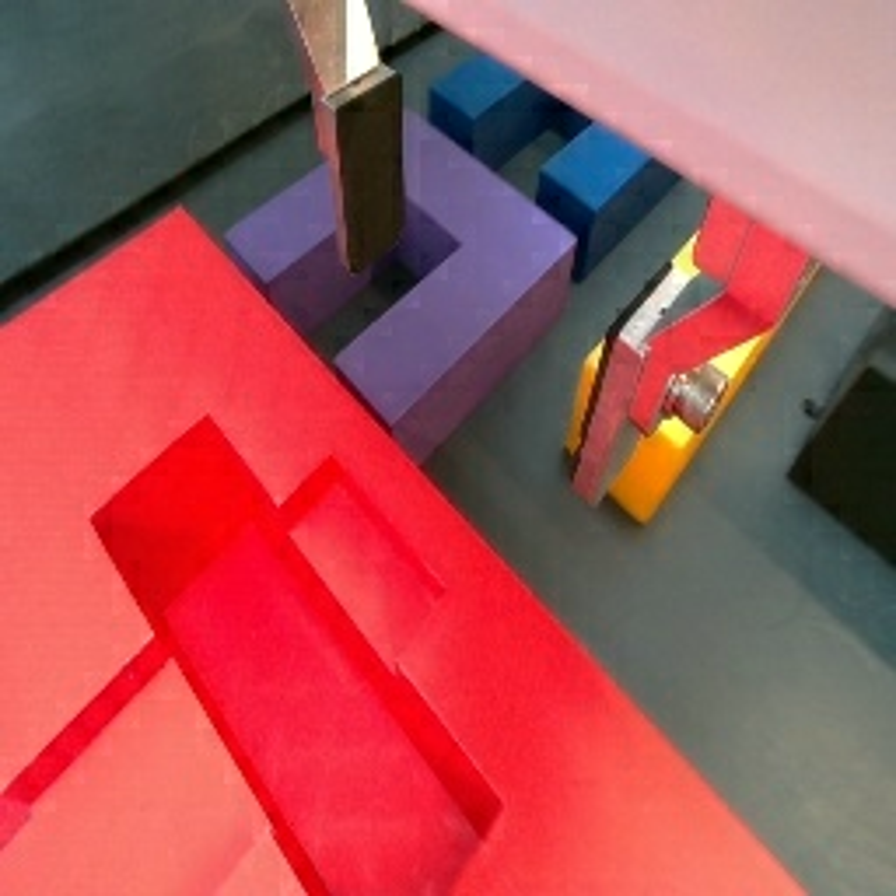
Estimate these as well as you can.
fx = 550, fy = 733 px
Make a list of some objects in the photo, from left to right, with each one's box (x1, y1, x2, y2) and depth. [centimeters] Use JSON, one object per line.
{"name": "red puzzle board", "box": [0, 214, 802, 896], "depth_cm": 16.8}
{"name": "purple block", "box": [228, 112, 574, 462], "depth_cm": 20.8}
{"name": "blue block", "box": [430, 56, 581, 168], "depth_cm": 26.2}
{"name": "blue block", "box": [536, 126, 679, 280], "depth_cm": 23.1}
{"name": "yellow block", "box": [567, 238, 780, 525], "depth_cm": 17.3}
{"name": "black plastic part", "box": [791, 368, 896, 564], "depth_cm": 18.4}

